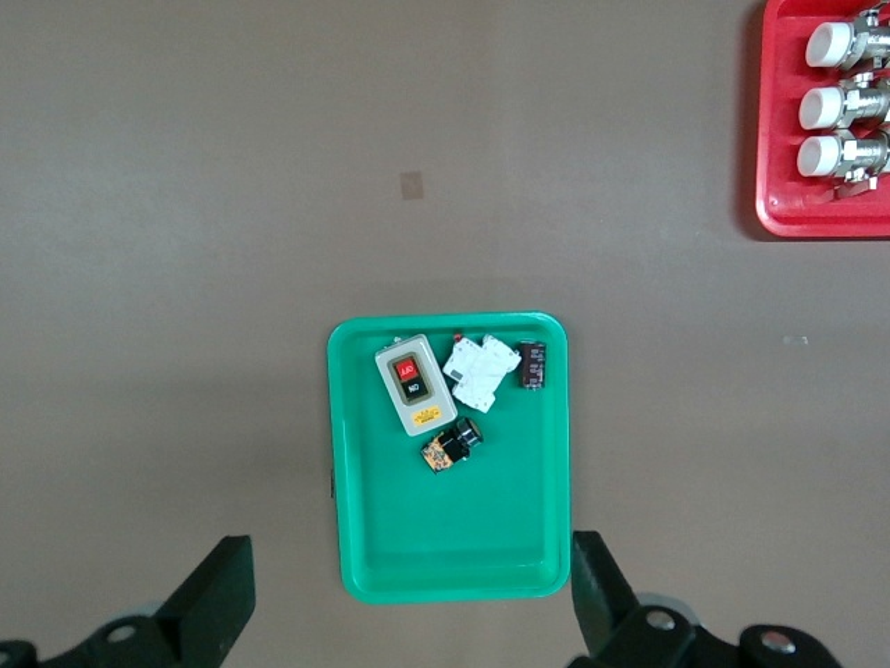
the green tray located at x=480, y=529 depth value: 64.0 centimeters
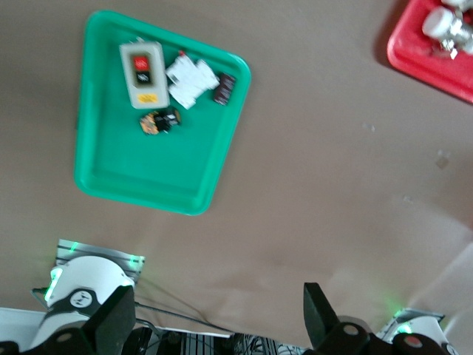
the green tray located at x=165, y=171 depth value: 58.7 centimeters
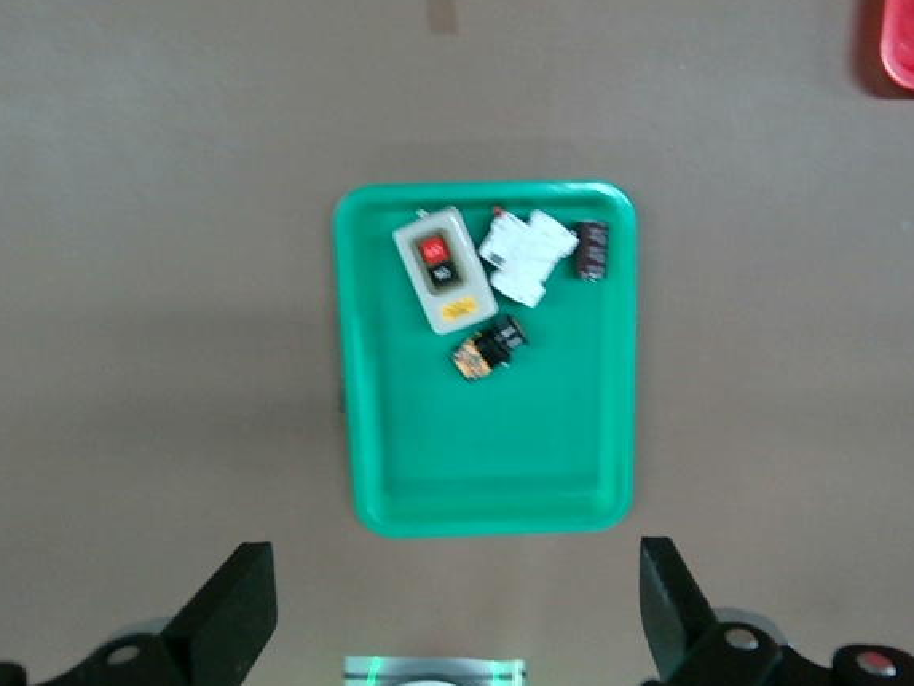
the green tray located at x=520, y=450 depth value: 60.8 centimeters
